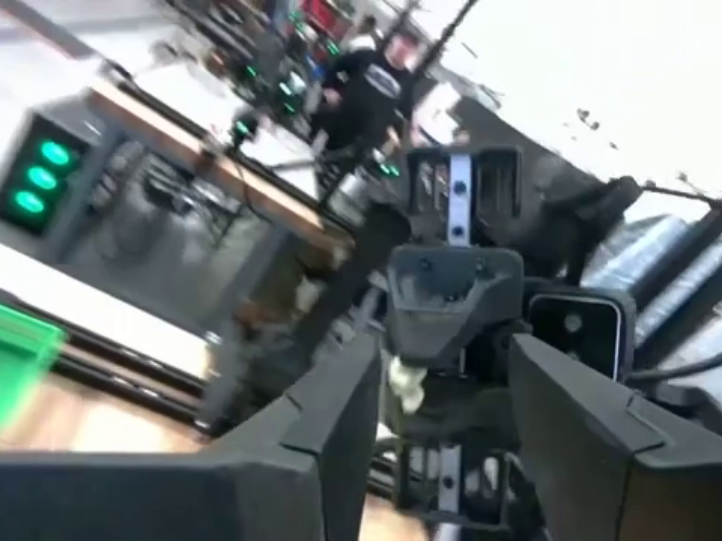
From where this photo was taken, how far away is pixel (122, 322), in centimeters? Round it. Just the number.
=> 76
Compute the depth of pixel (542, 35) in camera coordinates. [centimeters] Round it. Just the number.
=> 405
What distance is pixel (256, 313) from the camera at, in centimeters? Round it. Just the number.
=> 204
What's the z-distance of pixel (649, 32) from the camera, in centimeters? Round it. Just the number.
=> 336
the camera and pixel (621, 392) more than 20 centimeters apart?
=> no
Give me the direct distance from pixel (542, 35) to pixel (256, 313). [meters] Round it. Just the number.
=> 3.58
